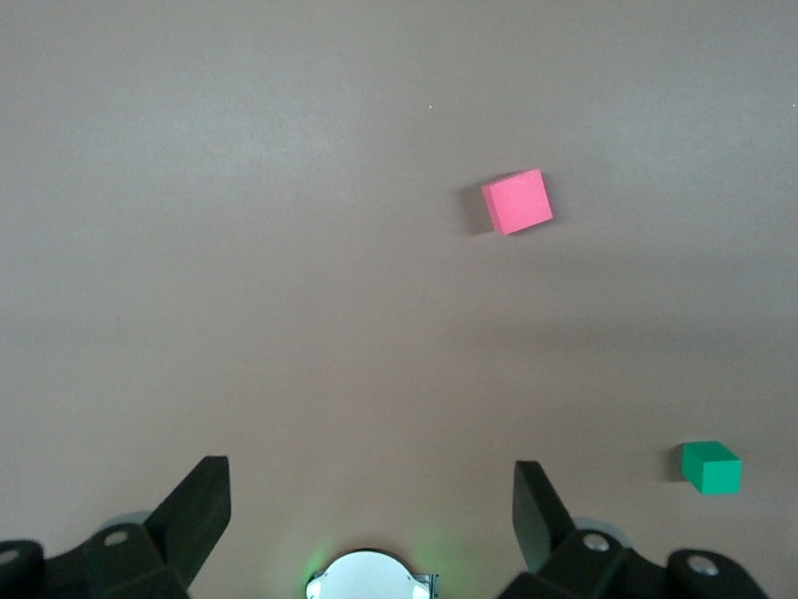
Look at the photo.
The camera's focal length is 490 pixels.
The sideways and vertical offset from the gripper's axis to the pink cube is 14 cm right and 15 cm up.
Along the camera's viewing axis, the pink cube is 55 cm out.
